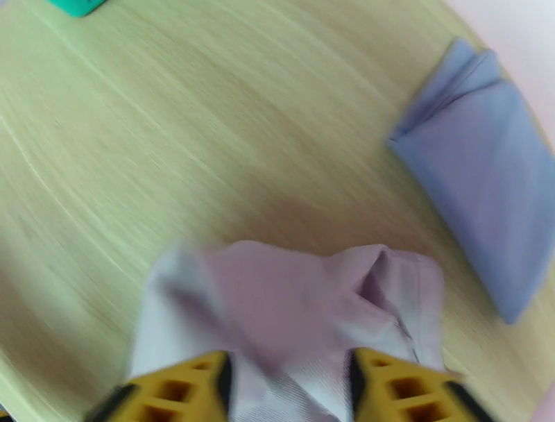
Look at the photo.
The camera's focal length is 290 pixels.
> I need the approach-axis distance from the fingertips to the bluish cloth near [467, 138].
14 centimetres or so.
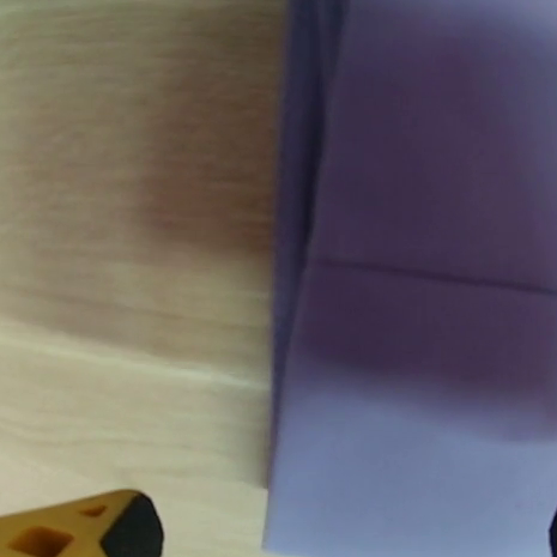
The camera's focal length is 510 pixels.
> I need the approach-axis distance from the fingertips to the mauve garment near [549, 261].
4 centimetres or so.
